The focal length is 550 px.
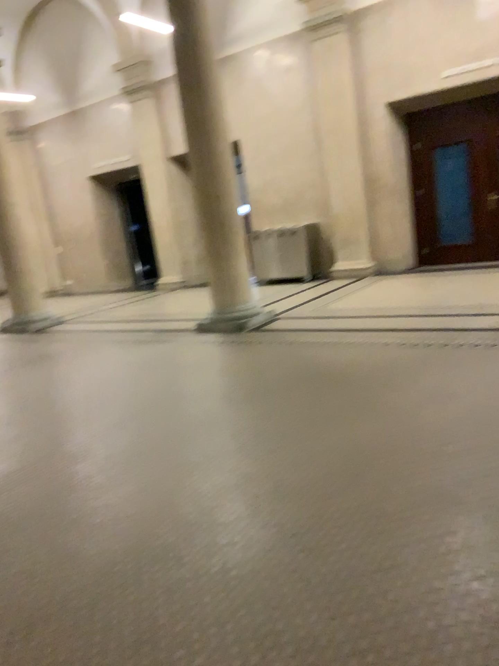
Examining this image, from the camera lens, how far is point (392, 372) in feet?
14.3

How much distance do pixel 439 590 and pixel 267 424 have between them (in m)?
1.86

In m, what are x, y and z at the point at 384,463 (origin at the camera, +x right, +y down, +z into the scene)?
(0.71, 0.71, 2.88)

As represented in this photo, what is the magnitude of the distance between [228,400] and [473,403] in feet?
5.75

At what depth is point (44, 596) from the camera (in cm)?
220

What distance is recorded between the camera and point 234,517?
8.41 ft

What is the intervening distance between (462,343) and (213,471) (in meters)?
2.77

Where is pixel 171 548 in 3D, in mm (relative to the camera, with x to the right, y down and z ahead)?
(-331, 961, 2387)

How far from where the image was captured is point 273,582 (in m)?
2.07

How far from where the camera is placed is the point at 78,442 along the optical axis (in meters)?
3.82

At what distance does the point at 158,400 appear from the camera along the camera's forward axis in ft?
14.8

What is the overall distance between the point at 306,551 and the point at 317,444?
1033mm

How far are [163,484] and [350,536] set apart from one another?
3.73 feet

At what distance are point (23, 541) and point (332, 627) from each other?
1593mm

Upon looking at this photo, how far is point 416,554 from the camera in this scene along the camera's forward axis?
212 centimetres

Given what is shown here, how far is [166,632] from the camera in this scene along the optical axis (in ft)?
6.21

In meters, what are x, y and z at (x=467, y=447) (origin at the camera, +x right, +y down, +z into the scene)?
(1.16, 0.64, 2.93)

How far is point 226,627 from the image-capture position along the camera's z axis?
1.88 metres
